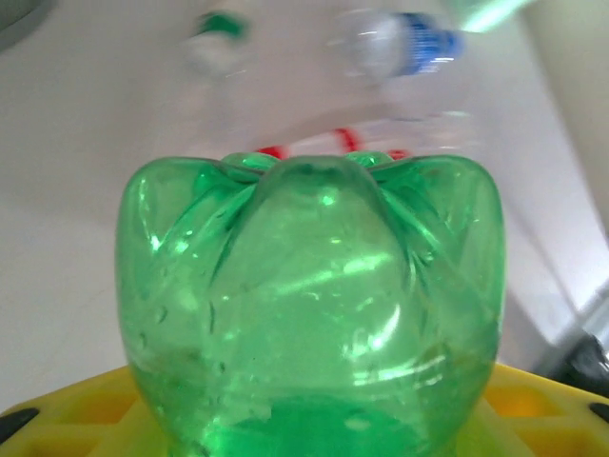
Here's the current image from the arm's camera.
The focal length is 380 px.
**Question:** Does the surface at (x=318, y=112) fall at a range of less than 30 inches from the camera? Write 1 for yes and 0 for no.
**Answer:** 1

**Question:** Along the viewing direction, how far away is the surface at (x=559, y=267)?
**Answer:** 480 millimeters

